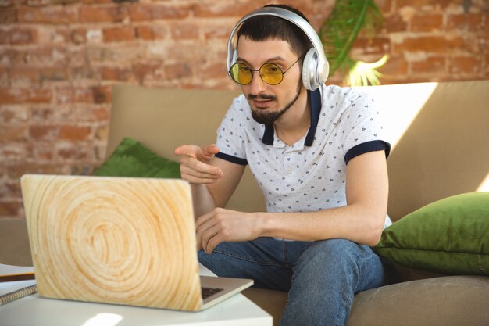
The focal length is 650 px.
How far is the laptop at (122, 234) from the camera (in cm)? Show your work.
Opposite edges: (34, 273), (252, 280)
Real span ≈ 35.5 cm
Apparent span = sqrt((252 - 34)^2 + (280 - 273)^2) = 218 px
Distance = focal length * real span / apparent span = 650 * 35.5 / 218 = 105.8 cm
